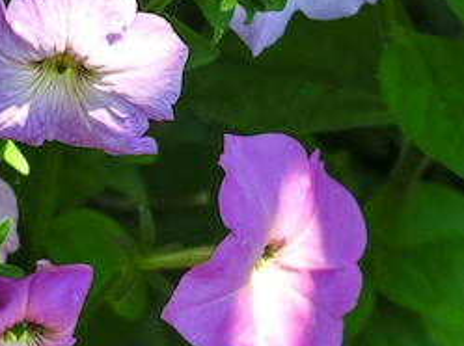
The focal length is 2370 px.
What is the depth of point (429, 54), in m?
0.551
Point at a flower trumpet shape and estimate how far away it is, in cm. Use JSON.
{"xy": [271, 276], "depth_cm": 51.6}
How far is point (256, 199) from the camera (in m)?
0.491
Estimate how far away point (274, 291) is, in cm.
51.2
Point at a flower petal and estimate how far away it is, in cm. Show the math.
Pixel: (71, 8)
Endpoints: (8, 15), (135, 0)
Span in pixels = √((135 − 8)² + (15 − 0)²) = 128 px
Physical span ≈ 2.5 cm
Distance from the camera = focal length × physical span ÷ span in pixels = 2370 × 2.5 ÷ 128 = 46.3 cm
